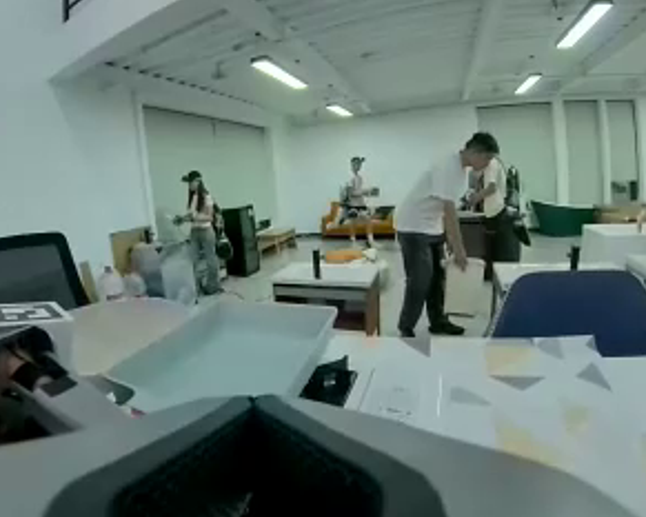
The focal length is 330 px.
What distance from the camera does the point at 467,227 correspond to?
4.02m

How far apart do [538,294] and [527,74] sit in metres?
5.45

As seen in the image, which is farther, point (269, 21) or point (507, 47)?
point (507, 47)

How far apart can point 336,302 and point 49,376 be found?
1976 mm

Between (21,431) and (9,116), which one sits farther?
(9,116)

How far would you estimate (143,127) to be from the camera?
11.100 feet

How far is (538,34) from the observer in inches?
122.19

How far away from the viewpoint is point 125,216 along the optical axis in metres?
3.31

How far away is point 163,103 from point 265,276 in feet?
9.06

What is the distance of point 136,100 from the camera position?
325.0 centimetres

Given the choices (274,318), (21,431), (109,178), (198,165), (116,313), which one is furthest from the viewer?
(198,165)

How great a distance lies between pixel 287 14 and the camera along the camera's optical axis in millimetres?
2560

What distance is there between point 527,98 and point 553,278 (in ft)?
19.90

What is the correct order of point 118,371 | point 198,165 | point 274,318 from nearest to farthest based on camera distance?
point 118,371 → point 274,318 → point 198,165

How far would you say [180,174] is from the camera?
13.548 feet

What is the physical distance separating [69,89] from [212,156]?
237.2cm

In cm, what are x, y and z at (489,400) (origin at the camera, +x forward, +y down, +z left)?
(40.5, 17.9, -21.4)

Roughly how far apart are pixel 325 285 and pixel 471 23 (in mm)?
3204

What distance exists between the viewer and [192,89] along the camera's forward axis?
4.10 m

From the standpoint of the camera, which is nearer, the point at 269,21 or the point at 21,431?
the point at 21,431

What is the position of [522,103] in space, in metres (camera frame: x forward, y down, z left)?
(5.174, -2.558, -3.523)

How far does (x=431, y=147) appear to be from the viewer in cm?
556.8

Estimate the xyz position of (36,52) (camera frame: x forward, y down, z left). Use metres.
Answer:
(2.069, -1.943, 2.613)
